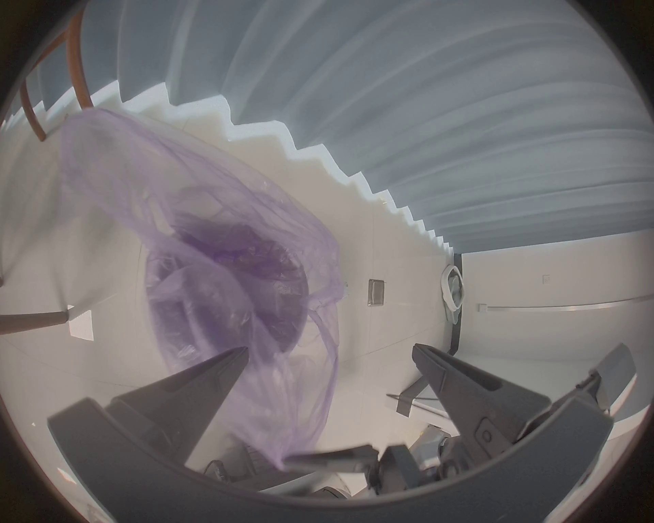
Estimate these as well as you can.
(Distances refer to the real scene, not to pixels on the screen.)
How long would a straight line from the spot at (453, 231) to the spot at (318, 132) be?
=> 119.0cm
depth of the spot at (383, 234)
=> 83.2cm
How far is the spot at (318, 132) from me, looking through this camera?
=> 45.4cm
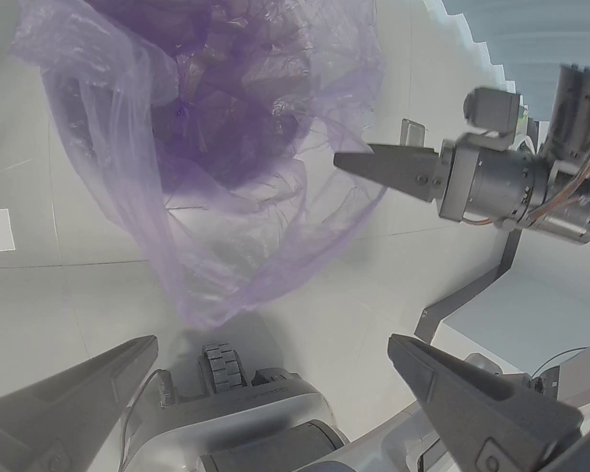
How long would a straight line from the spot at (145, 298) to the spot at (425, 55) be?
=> 94.5cm
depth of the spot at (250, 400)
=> 38.9cm
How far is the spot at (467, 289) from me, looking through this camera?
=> 126.7cm
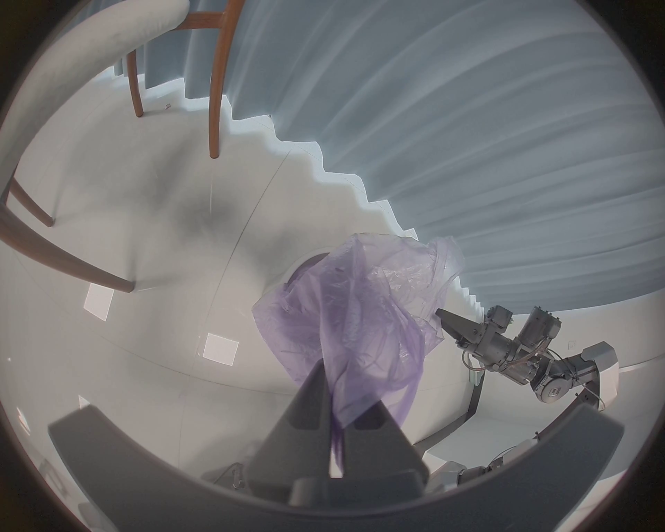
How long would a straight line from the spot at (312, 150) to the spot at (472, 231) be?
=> 73.4cm
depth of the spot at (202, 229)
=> 39.4cm
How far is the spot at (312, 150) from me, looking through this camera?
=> 60.8cm
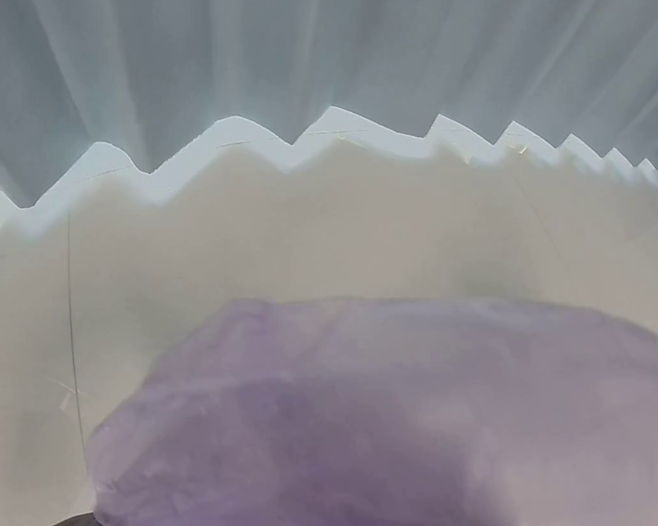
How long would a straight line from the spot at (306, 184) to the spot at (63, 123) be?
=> 36.0cm
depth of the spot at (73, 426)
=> 27.8cm
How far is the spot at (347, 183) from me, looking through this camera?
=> 53.0cm
